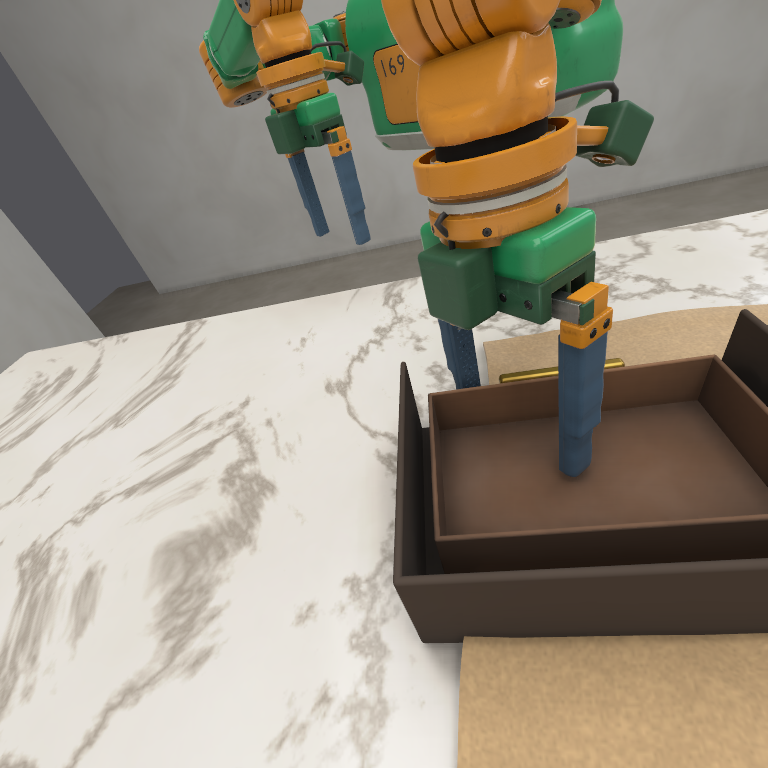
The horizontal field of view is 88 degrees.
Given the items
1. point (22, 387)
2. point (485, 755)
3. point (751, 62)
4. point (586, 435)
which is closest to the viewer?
point (485, 755)

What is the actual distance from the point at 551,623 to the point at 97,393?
540 mm

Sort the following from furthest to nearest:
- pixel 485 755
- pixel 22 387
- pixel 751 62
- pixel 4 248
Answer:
pixel 751 62
pixel 4 248
pixel 22 387
pixel 485 755

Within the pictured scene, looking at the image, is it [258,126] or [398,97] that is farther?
[258,126]

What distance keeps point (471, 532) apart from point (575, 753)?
0.099 meters

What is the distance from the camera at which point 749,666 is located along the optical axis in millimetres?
167

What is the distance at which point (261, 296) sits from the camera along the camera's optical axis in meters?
2.502

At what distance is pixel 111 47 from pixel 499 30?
2897 mm

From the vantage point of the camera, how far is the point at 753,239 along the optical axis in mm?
413

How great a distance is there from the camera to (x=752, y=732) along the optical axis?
153 mm

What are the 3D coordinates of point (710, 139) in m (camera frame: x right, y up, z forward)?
(1.791, 1.341, 2.173)

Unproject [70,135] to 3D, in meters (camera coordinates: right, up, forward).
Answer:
(-1.841, 1.459, 2.326)

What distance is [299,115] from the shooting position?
406mm

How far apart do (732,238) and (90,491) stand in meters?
0.688

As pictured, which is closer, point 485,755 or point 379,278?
point 485,755

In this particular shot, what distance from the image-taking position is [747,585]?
0.475 feet

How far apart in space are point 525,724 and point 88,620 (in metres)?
0.270

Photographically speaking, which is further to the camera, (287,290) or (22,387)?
(287,290)

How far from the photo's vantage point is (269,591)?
9.69 inches

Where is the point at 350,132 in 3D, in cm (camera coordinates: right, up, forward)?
(-19.0, 142.3, 224.1)

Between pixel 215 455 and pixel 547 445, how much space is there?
27.5 cm

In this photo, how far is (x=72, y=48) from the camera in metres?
2.063

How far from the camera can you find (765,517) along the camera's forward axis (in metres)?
0.170
